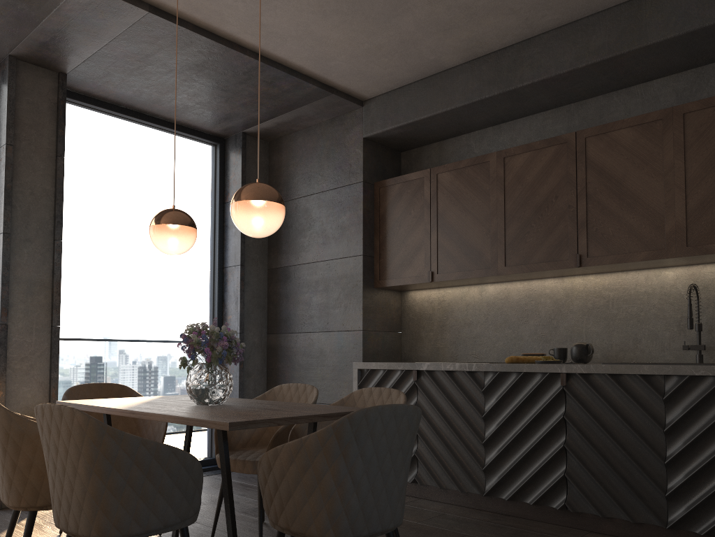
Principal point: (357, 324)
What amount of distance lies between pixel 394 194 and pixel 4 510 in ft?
11.6

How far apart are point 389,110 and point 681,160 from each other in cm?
217

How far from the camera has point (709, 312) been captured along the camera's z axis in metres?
3.66

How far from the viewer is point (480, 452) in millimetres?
4033

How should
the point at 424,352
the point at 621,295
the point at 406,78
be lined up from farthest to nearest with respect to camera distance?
the point at 424,352 → the point at 406,78 → the point at 621,295

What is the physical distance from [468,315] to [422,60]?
1.88m

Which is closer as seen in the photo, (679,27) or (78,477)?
(78,477)

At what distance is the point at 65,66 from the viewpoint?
14.1 ft

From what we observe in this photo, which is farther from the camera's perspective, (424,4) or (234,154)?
(234,154)

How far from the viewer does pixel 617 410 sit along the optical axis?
343 cm

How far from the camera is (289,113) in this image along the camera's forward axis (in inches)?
201

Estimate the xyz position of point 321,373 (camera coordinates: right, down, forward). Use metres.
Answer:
(-0.30, 0.40, 5.18)

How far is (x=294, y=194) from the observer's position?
5514 mm

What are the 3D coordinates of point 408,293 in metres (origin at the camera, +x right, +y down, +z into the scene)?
(0.43, -0.27, 5.20)

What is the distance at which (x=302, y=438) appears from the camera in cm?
199

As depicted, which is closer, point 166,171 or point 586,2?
point 586,2

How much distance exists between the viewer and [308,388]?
360 centimetres

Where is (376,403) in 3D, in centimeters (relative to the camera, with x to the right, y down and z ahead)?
(10, 40, 318)

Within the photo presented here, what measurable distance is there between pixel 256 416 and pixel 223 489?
33 centimetres

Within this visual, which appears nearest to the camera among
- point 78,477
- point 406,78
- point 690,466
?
point 78,477

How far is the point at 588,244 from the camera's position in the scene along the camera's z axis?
3820 mm

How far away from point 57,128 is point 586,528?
14.3 ft

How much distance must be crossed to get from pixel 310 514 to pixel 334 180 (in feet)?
12.0
